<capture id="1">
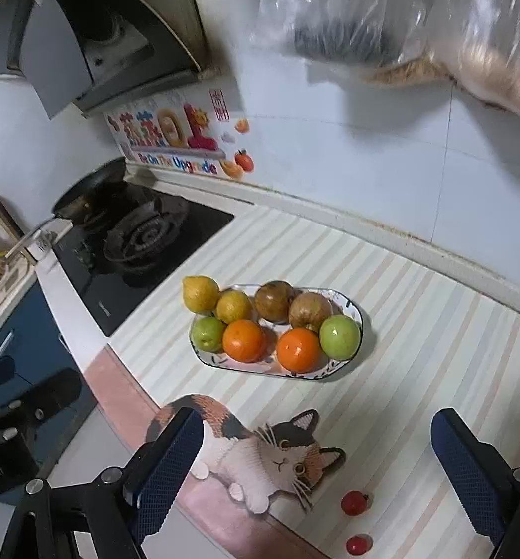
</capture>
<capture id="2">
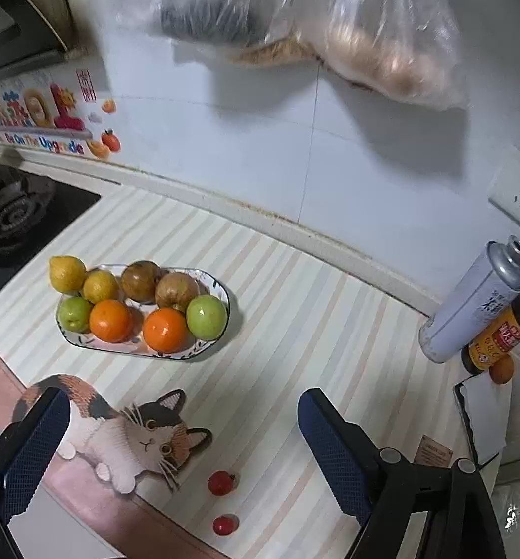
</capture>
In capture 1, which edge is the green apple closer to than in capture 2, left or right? right
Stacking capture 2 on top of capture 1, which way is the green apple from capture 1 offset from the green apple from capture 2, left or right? right
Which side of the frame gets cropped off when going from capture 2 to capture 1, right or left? right
